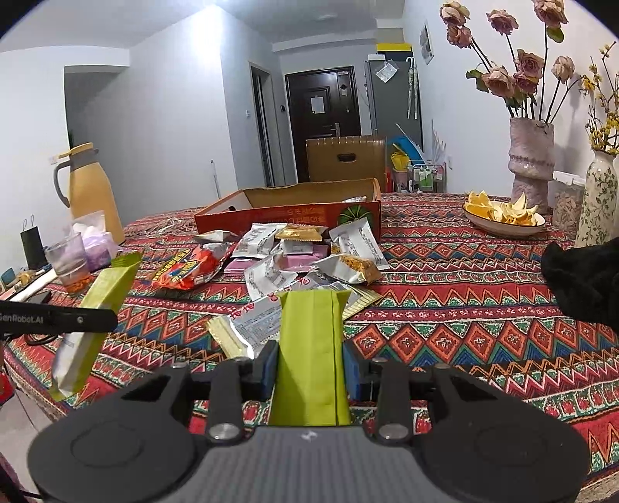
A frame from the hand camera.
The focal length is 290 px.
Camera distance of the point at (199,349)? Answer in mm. 264 mm
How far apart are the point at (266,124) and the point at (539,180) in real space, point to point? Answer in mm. 3922 mm
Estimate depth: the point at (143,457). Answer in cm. 4.2 cm
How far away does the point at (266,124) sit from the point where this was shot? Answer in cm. 366.9 cm
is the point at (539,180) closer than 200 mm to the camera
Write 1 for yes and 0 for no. 0
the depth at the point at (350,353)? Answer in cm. 11.5 cm
